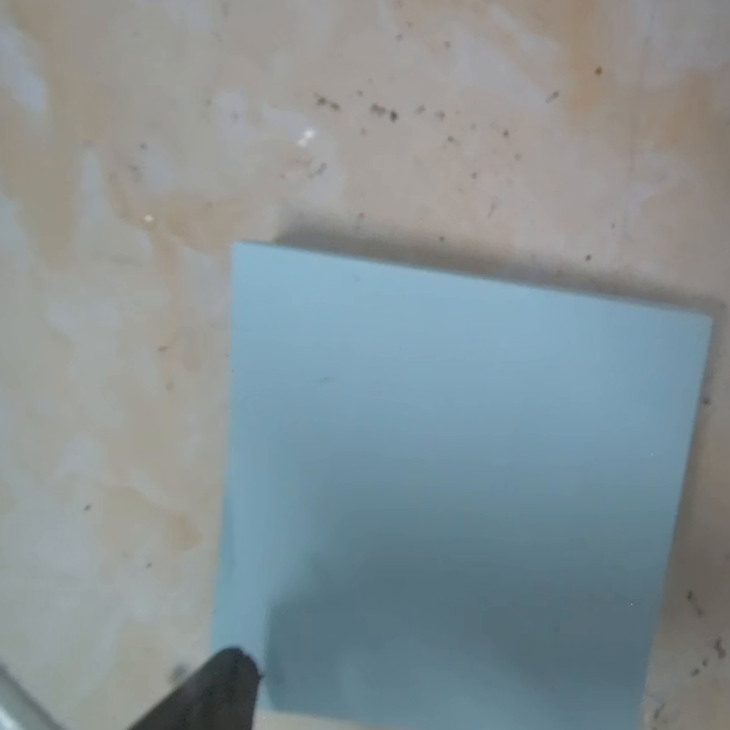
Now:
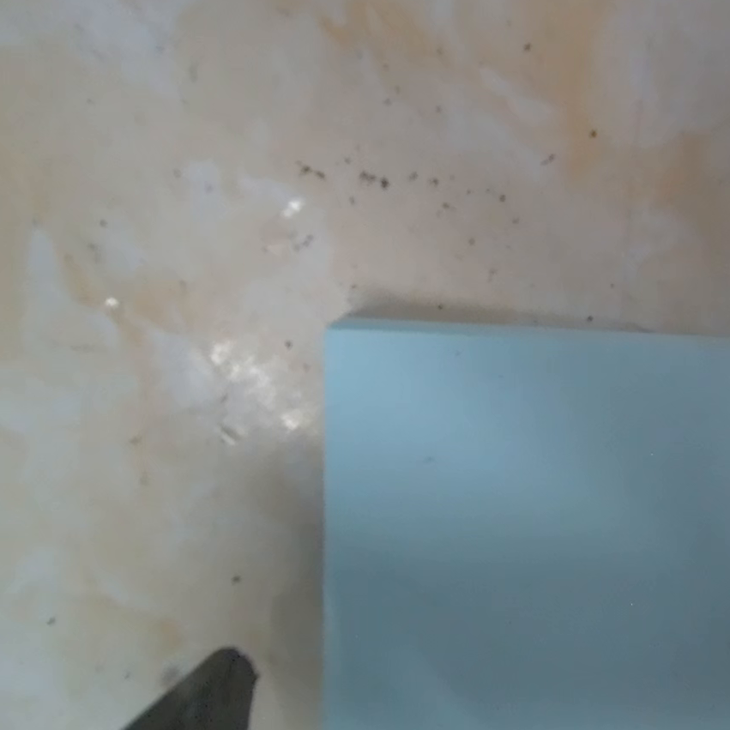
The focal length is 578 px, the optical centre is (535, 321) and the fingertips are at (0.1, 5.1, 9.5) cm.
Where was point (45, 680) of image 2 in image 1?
[80, 560]
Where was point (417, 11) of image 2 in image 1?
out of view
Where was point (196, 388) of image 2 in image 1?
[217, 303]
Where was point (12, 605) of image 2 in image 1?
[56, 489]
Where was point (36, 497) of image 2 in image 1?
[79, 393]
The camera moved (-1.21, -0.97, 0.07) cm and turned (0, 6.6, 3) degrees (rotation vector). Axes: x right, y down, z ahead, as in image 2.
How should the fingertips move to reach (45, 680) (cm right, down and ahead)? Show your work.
In image 1: (80, 560)
Lens distortion: small
Corrected for the turn = (80, 560) rotated by (0, -6.6, -3) degrees = (-24, 613)
Disparity in x = -24 - 45 = -69 px
Pixels from centre = -24 - 535 = -559 px
Depth = (focal length * move right - pixels from centre * move ahead) / disparity = (578 * (-1.21) - (-559) * 0.07) / (-69) = (-699.38 - (-39.13)) / (-69) = -660.25 / (-69) = 9.6 cm
Right of the camera ≈ -8.2 cm
Down from the camera ≈ 5.5 cm
From the fingertips = (right, down, depth) - fingertips = (-8.2, 5.5, 9.6) - (0.1, 5.1, 9.5) = (-8.3, 0.4, 0.1) cm
Between the fingers? no
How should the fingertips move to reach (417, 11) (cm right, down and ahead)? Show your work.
In image 1: out of view, so can't triangulate
Depth ≈ 8.9 cm
Right of the camera ≈ -1.8 cm
Down from the camera ≈ -4.5 cm
From the fingertips = (right, down, depth) - fingertips = (-1.8, -4.5, 8.9) - (0.1, 5.1, 9.5) = (-1.9, -9.6, -0.6) cm
Between the fingers? no
